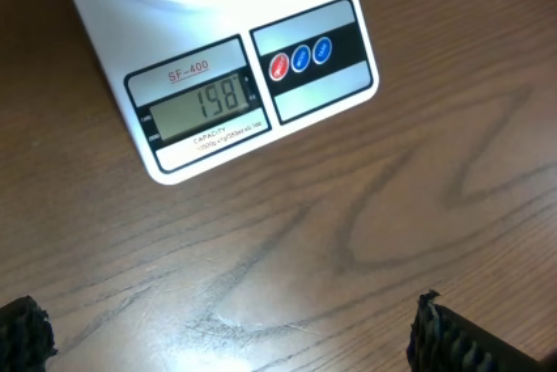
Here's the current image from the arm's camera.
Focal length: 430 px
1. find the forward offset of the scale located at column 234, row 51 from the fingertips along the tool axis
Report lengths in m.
0.166 meters.
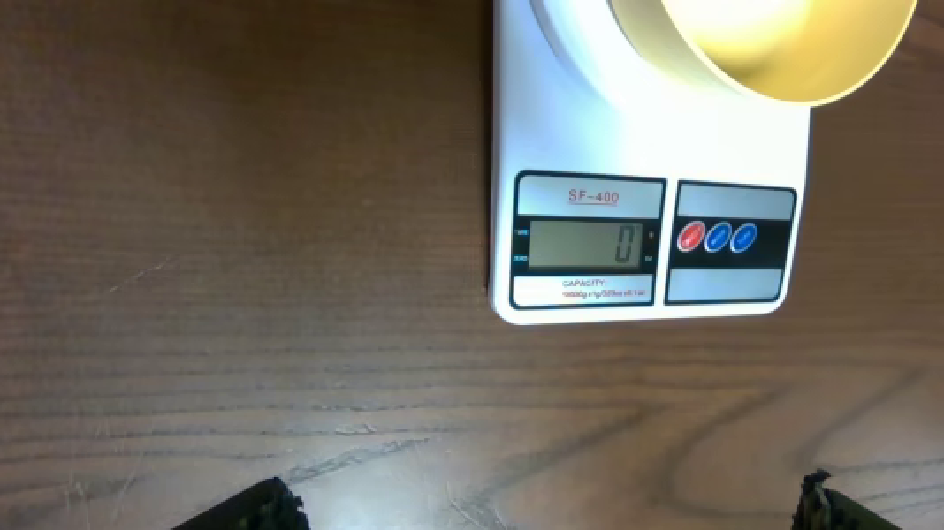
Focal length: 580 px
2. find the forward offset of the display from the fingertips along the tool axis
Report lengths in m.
0.154 meters.
